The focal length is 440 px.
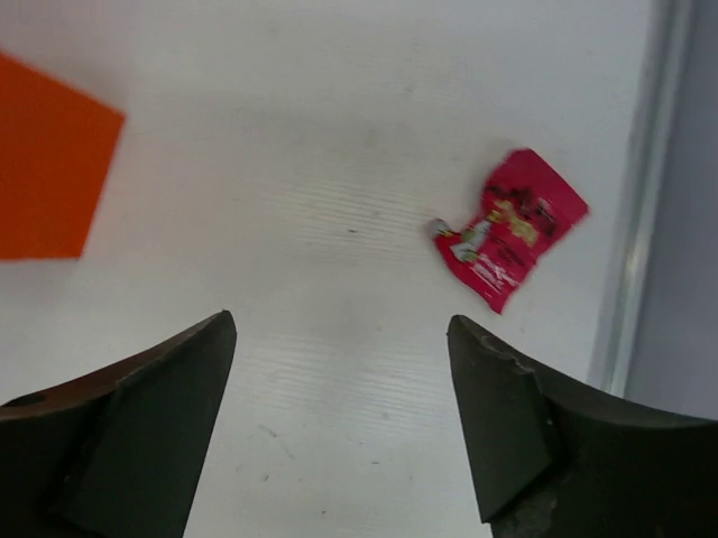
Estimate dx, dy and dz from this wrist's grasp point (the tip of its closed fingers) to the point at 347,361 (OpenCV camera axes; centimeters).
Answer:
(-0.3, 4.7, 17.5)

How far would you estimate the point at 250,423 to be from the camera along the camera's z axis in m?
0.327

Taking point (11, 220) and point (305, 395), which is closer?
point (11, 220)

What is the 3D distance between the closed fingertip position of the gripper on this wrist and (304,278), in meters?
0.175

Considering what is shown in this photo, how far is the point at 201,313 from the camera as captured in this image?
322 millimetres

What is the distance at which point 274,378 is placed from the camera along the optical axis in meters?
0.325

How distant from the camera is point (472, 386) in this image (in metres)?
0.119

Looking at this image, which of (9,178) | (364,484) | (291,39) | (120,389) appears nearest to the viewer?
(120,389)

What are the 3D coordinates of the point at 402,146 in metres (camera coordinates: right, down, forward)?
(0.031, -0.093, 0.315)

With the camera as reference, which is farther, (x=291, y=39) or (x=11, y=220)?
(x=291, y=39)

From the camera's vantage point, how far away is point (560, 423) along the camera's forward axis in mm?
68

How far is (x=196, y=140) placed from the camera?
31.4 cm

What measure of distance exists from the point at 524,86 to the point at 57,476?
34.1 centimetres

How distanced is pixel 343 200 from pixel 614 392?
0.254 meters

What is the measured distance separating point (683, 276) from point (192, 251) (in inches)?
13.90

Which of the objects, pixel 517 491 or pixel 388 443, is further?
pixel 388 443

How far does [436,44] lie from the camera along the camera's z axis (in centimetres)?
31.1

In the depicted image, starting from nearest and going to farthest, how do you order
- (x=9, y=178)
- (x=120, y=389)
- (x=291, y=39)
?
1. (x=120, y=389)
2. (x=9, y=178)
3. (x=291, y=39)

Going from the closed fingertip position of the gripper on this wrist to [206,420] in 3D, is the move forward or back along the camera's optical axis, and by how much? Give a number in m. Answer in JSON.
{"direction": "back", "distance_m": 0.027}

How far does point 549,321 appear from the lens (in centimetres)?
32.4

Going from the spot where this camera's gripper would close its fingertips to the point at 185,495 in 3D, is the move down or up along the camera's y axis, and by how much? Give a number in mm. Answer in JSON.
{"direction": "down", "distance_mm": 38}

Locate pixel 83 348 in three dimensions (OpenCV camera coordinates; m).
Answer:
(-0.205, 0.054, 0.323)

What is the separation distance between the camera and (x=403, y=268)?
0.321 m

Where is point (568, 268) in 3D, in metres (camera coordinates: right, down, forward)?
(0.154, -0.005, 0.322)

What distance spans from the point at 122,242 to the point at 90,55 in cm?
13.5

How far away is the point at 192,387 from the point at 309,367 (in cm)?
21.7

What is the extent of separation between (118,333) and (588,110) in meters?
0.380
